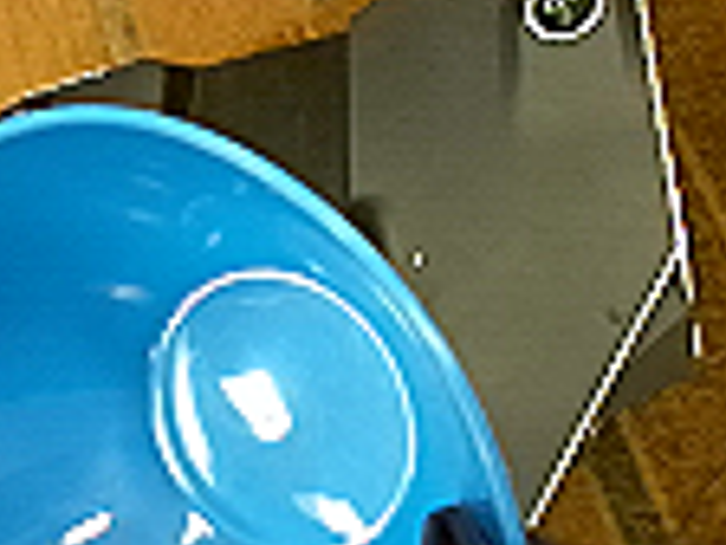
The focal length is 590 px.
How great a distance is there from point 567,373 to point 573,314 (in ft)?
0.128

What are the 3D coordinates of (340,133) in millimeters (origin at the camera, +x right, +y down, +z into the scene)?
(-19, -119, 503)

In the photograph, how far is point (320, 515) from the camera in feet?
0.591

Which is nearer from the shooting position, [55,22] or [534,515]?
[534,515]

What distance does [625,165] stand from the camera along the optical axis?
1.301ft

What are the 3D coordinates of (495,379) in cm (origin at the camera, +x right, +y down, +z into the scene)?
(9.2, 7.4, 40.0)

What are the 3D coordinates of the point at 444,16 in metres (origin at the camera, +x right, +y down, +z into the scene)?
(0.065, -0.205, 0.468)

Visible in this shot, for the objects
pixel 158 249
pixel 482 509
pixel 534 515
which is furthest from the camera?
pixel 534 515

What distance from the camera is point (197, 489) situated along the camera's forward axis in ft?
0.643

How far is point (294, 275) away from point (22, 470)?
10.4cm

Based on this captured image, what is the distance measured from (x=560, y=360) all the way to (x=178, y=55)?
76.5cm

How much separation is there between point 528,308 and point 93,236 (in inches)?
11.79

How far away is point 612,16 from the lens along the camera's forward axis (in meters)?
0.416

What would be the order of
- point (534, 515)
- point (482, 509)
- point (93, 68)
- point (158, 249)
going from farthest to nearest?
point (93, 68) > point (534, 515) > point (158, 249) > point (482, 509)

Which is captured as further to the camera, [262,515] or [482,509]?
[262,515]

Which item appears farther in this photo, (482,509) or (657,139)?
(657,139)

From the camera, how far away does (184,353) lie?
198 millimetres

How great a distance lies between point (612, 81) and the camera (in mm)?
410

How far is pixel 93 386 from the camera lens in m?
0.195

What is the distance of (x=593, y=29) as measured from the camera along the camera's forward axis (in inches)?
16.55

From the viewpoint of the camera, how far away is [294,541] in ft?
0.604

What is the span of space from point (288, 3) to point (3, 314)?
30.54 inches

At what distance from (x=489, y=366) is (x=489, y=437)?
0.303 metres
